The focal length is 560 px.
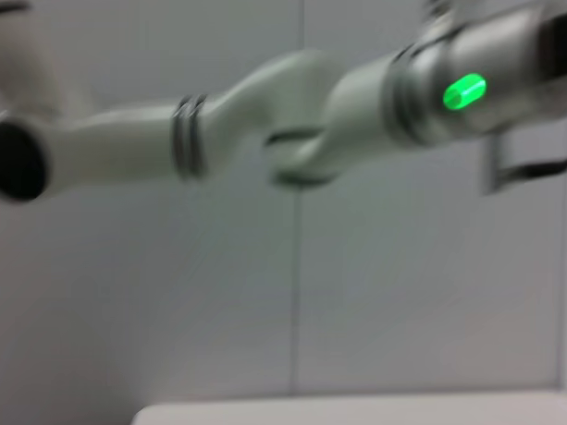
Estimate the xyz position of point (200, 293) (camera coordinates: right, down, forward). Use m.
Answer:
(-0.113, 0.110, 0.762)

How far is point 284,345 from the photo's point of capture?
0.784 metres

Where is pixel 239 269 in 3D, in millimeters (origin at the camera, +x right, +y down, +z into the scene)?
(-60, 78, 763)

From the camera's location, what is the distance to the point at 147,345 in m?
0.762

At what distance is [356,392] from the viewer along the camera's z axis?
80.5 centimetres

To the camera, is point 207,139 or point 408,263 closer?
point 207,139

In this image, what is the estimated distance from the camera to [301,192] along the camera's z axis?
0.755 meters

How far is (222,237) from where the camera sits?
0.755 metres

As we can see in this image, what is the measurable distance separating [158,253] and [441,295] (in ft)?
1.304

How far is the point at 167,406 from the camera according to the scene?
30.18 inches

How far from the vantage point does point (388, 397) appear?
2.624ft

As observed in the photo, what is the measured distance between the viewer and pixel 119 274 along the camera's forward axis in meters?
0.747

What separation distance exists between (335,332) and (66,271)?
0.371 meters

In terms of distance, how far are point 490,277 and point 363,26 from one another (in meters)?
0.389

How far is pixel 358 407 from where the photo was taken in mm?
770

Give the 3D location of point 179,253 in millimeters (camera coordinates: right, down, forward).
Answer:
(-138, 55, 752)

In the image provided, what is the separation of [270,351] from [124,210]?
10.92 inches

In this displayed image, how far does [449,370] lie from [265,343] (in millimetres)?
270

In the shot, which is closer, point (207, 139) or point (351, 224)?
point (207, 139)

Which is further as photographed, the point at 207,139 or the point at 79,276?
the point at 79,276

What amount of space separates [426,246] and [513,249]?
123mm
